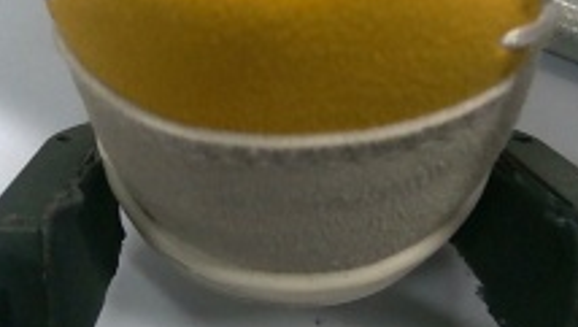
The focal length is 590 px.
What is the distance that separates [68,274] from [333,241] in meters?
0.031

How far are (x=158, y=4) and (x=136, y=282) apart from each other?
7.5 cm

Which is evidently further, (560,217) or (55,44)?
(55,44)

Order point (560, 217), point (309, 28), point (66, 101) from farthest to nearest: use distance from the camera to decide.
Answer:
point (66, 101) → point (560, 217) → point (309, 28)

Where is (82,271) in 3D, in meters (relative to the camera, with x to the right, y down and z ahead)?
(-0.026, 0.013, 0.072)

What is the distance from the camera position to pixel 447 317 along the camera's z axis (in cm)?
10.8

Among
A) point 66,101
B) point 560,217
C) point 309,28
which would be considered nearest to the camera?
point 309,28

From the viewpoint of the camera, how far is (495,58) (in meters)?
0.053

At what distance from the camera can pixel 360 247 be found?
6.8cm

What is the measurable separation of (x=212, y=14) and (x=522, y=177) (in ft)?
0.169

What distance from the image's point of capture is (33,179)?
7.3 cm

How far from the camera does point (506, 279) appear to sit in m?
0.082

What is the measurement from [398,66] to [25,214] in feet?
0.144

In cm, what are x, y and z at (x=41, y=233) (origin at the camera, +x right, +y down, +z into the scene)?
(-2.7, 0.8, 6.2)

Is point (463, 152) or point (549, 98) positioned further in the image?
point (549, 98)

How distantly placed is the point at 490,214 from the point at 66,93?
88 mm

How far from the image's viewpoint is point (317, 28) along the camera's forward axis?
0.155 feet

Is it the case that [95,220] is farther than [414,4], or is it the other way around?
[95,220]

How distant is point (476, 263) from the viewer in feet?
0.289

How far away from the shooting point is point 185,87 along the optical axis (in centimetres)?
5.1

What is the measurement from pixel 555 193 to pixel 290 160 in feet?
0.127

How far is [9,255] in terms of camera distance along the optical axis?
0.062 metres

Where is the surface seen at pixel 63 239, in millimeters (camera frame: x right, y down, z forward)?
(-26, 9, 66)
